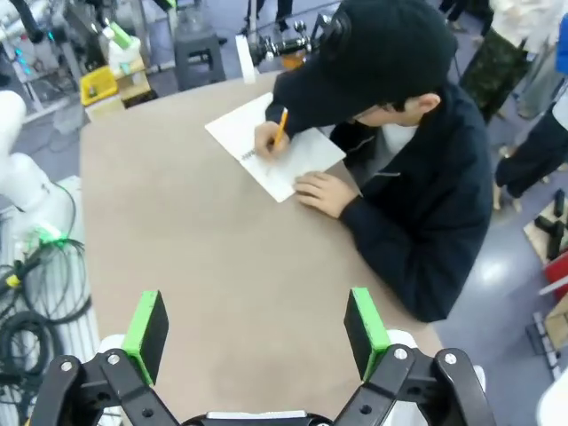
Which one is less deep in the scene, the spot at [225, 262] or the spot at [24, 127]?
the spot at [225, 262]
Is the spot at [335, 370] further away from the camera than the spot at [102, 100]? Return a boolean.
false
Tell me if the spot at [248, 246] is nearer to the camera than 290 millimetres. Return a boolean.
false
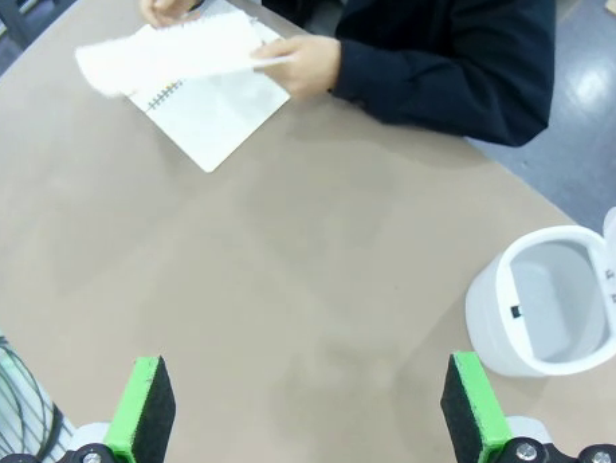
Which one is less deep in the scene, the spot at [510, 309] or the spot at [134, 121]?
the spot at [510, 309]
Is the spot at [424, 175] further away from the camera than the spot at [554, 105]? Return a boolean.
false
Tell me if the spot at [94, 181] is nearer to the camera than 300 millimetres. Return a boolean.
false
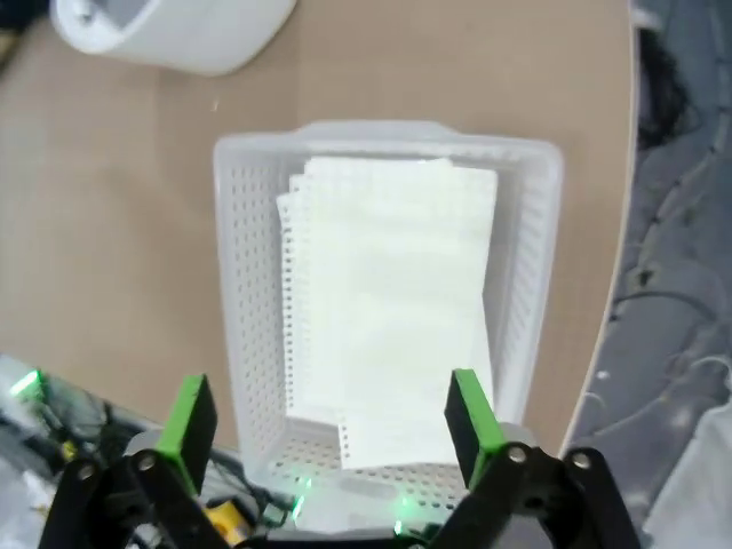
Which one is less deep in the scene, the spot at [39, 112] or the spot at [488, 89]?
the spot at [488, 89]
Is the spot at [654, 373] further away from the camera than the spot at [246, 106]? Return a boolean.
true
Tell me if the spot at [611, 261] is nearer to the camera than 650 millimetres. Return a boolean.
true
